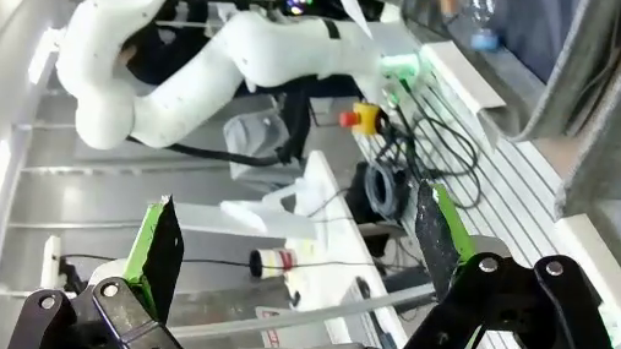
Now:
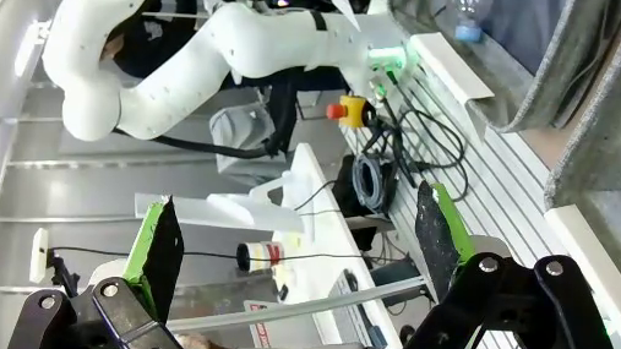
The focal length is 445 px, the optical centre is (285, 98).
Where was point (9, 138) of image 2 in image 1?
[23, 145]
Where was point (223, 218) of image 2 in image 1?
[236, 225]
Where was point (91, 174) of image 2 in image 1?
[106, 180]
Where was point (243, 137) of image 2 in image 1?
[256, 145]
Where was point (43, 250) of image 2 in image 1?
[55, 257]
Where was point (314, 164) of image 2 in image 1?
[327, 171]
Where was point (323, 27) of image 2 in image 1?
[336, 35]
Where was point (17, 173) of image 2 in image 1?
[32, 179]
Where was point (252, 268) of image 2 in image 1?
[265, 275]
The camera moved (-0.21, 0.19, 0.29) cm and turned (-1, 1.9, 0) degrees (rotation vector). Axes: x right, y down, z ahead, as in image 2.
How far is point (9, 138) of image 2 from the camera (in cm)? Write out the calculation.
Match in image 1: (23, 145)
Lens distortion: too large to triangulate
Estimated depth ≈ 333.6 cm
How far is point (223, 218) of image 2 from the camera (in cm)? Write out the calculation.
Match in image 1: (236, 225)
Lens distortion: small
With the camera's turn undone = (236, 225) rotated by (1, -1.9, 0) degrees = (221, 217)
Disparity in x = 221 - 223 = -2 px, too small to triangulate
Estimated depth ≈ 98.5 cm
